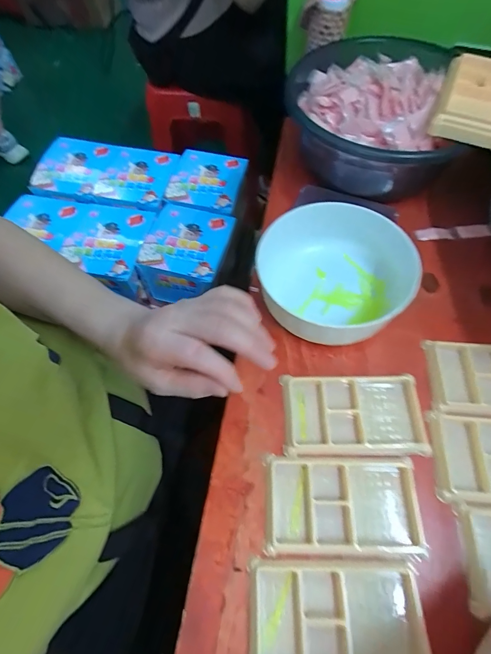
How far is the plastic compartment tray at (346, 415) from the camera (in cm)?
33.2
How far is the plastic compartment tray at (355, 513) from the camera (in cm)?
30.3
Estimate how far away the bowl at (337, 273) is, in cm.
37.6
